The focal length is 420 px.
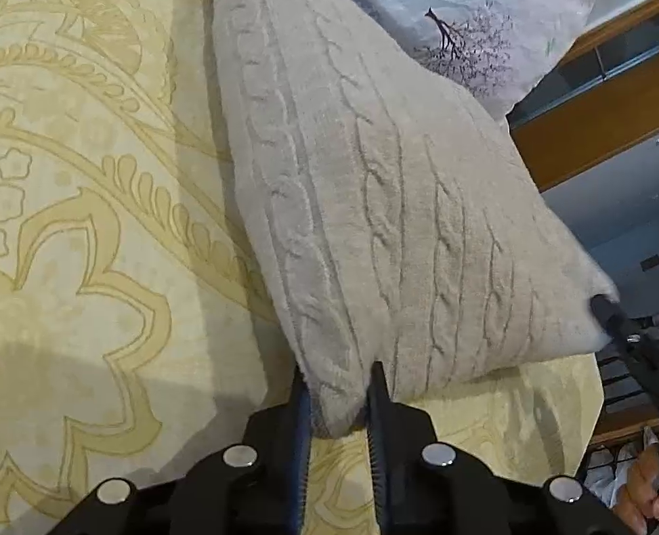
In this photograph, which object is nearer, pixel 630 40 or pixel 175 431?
pixel 175 431

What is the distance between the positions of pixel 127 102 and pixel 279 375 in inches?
4.33

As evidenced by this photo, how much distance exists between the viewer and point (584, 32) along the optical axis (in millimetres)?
593

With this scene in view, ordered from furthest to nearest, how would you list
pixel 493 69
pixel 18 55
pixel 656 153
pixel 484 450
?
pixel 656 153
pixel 493 69
pixel 484 450
pixel 18 55

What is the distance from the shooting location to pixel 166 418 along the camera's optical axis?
0.328ft

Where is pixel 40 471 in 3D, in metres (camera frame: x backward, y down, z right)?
(-0.071, 0.046, -0.067)

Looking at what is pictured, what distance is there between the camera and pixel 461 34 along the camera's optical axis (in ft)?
0.966

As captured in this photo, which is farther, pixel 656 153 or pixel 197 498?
pixel 656 153

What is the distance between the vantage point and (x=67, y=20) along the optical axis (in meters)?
0.117

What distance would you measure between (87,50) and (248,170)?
0.082 m

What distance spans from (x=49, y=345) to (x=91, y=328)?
0.51 inches

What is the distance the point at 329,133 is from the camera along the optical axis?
13.7cm

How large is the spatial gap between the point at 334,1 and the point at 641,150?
1.799 meters

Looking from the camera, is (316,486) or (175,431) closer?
(175,431)

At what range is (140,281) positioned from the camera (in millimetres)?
111

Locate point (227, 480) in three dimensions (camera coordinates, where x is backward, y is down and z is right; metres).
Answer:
(-0.070, 0.040, -0.019)

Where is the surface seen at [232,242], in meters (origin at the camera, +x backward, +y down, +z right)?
(-0.141, -0.009, -0.033)

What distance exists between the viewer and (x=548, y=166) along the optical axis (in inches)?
60.37

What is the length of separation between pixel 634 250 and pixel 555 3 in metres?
4.109

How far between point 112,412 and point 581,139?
5.939ft

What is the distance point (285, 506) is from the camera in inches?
2.68

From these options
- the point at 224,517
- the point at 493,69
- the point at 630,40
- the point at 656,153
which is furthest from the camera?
the point at 656,153

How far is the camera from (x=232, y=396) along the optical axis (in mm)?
117
